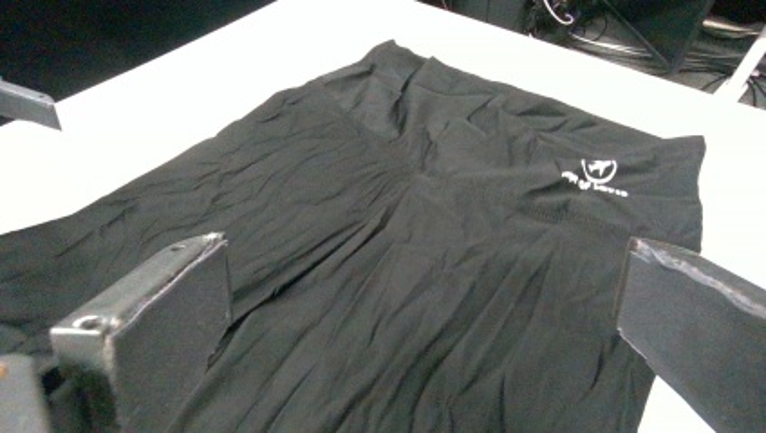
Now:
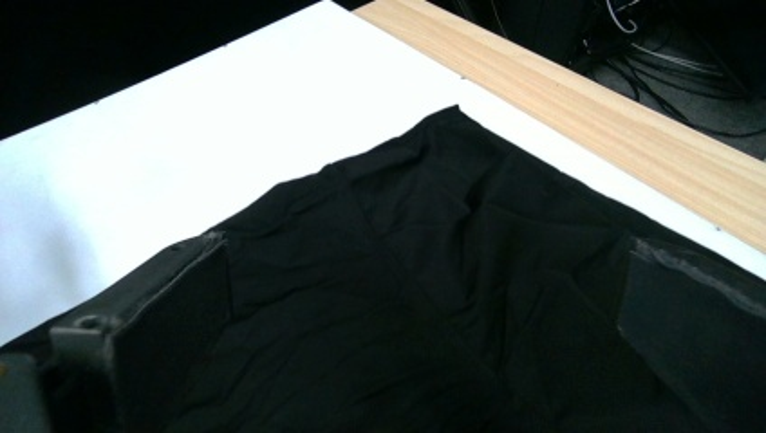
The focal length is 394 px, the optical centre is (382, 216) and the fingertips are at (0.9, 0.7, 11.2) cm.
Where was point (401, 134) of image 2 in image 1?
[358, 62]
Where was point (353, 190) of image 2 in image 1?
[325, 89]
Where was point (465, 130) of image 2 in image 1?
[397, 51]
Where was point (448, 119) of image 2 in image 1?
[387, 47]
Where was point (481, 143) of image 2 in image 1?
[410, 58]
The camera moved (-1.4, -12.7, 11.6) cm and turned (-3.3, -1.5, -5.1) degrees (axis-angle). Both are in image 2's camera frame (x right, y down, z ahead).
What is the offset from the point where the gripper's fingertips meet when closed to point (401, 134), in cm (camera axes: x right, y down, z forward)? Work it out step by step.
Match in image 1: (358, 62)
Lens distortion: small
With the camera's turn undone = (358, 62) rotated by (3.3, 1.5, 5.1) degrees = (383, 34)
Shift in y = 34 − 134 = -100 px
Pixels from centre = 34 − 216 = -182 px
Depth = (focal length × move down − pixels from centre × move ahead) ÷ shift = (394 × (-12.7) − (-182) × 11.6) ÷ (-100) = (-5003.8 − (-2111.2)) ÷ (-100) = -2892.6 ÷ (-100) = 28.9 cm
Right of the camera = (x − centre x) × depth ÷ focal length = (401 − 382) × 28.9 ÷ 394 = 1.4 cm
Down from the camera = (y − centre y) × depth ÷ focal length = (134 − 216) × 28.9 ÷ 394 = -6.0 cm
From the fingertips = (right, down, depth) − fingertips = (1.4, -6.0, 28.9) − (0.9, 0.7, 11.2) = (0.5, -6.7, 17.7) cm
Between the fingers? no
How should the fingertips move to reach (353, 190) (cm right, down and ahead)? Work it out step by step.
Match in image 1: (325, 89)
Lens distortion: small
With the camera's turn undone = (325, 89) rotated by (3.3, 1.5, 5.1) degrees = (347, 60)
Shift in y = 60 − 190 = -130 px
Pixels from centre = 60 − 216 = -156 px
Depth = (focal length × move down − pixels from centre × move ahead) ÷ shift = (394 × (-12.7) − (-156) × 11.6) ÷ (-130) = (-5003.8 − (-1809.6)) ÷ (-130) = -3194.2 ÷ (-130) = 24.6 cm
Right of the camera = (x − centre x) × depth ÷ focal length = (353 − 382) × 24.6 ÷ 394 = -1.8 cm
Down from the camera = (y − centre y) × depth ÷ focal length = (190 − 216) × 24.6 ÷ 394 = -1.6 cm
From the fingertips = (right, down, depth) − fingertips = (-1.8, -1.6, 24.6) − (0.9, 0.7, 11.2) = (-2.7, -2.3, 13.4) cm
Between the fingers? no
